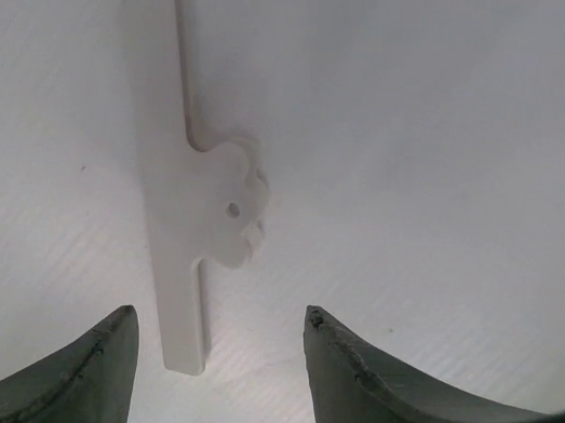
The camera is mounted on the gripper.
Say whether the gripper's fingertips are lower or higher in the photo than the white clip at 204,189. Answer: Lower.
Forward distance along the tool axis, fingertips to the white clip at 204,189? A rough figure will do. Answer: About 6 cm.
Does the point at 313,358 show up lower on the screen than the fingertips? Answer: Yes.
